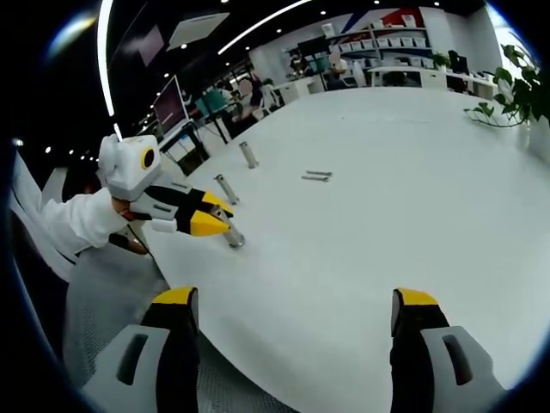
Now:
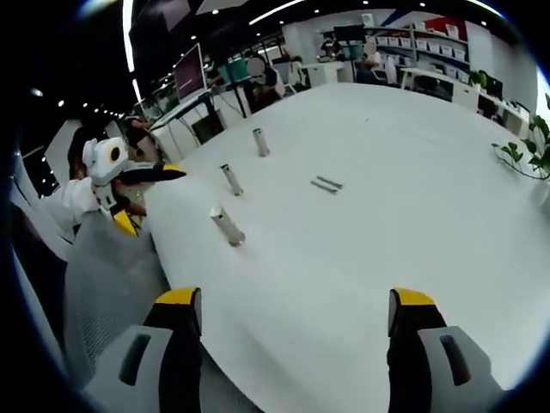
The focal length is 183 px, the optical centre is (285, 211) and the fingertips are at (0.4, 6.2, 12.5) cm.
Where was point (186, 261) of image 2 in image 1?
[187, 270]
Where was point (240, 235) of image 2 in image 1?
[239, 237]
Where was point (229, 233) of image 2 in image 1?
[228, 236]
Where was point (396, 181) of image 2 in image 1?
[381, 161]
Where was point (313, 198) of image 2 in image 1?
[305, 191]
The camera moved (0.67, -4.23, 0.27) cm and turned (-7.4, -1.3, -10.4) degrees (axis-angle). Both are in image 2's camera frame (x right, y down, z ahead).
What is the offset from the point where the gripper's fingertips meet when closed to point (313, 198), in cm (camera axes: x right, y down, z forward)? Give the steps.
Match in image 1: (305, 191)
Lens distortion: small
With the camera's turn undone = (305, 191) rotated by (7.4, 1.3, 10.4) degrees = (315, 171)
Disparity in y = 171 - 198 = -27 px
Pixels from centre = 171 - 211 = -40 px
Depth = (focal length × move down - pixels from centre × move ahead) / disparity = (183 × (-4.23) - (-40) × 0.27) / (-27) = (-774.09 - (-10.8)) / (-27) = -763.29 / (-27) = 28.3 cm
Right of the camera = (x - centre x) × depth / focal length = (313 - 285) × 28.3 / 183 = 4.3 cm
Down from the camera = (y - centre y) × depth / focal length = (198 - 211) × 28.3 / 183 = -2.0 cm
Offset = (right, down, depth) - fingertips = (4.3, -2.0, 28.3) - (0.4, 6.2, 12.5) = (3.9, -8.2, 15.8) cm
Between the fingers? no
